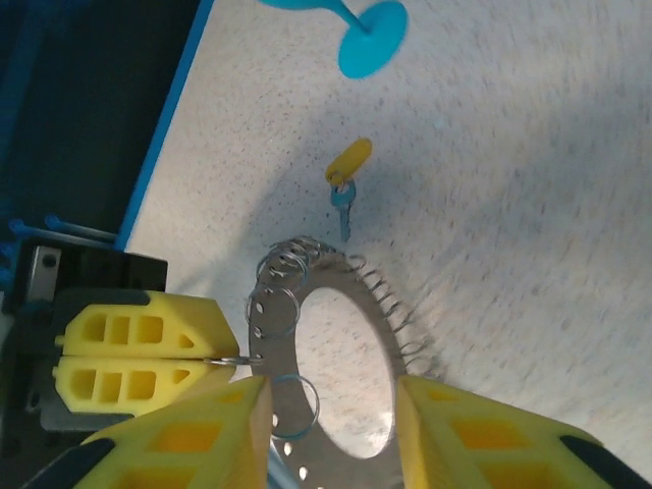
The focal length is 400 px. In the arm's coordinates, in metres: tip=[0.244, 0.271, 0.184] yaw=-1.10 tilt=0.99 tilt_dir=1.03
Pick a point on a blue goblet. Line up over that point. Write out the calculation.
Blue goblet: at (372, 41)
Spot straight below the gripper: (531, 386)
Gap right in the image ≈ -0.080 m
Gap up in the image ≈ 0.291 m
Image right, in the arm's axes = (cos(yaw), sin(yaw)) = (cos(-1.10), sin(-1.10)) = (0.454, -0.891)
Image up, in the arm's axes = (-sin(yaw), cos(yaw)) = (0.891, 0.454)
Move = gap right × image right + gap up × image up = -0.080 × (0.454, -0.891) + 0.291 × (0.891, 0.454) = (0.223, 0.203) m
Target = tip + move = (0.244, 0.271) + (0.223, 0.203) = (0.467, 0.474) m
Distance to move = √(0.223² + 0.203²) = 0.302 m
Lined up before the move (within 0.02 m)? 0.302 ≥ 0.02, so no
